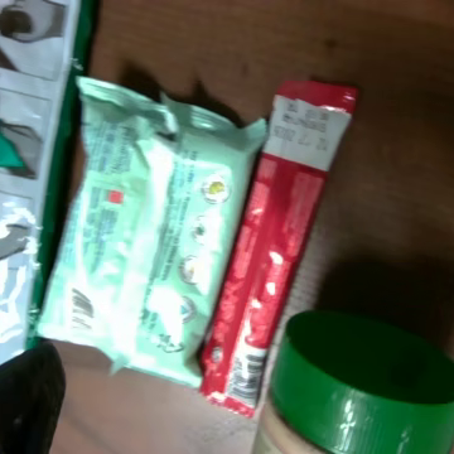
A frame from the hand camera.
Question: The green lid or the package at pixel (313, 105): which one is nearer the fingertips?
Answer: green lid

